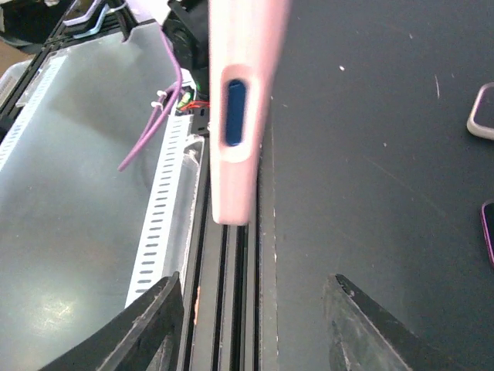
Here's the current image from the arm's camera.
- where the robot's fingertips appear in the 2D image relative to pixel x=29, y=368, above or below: above
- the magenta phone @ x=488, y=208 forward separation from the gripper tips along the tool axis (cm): 18
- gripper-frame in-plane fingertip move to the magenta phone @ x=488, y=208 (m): right: 0.23 / down: 0.07
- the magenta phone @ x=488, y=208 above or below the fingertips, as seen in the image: above
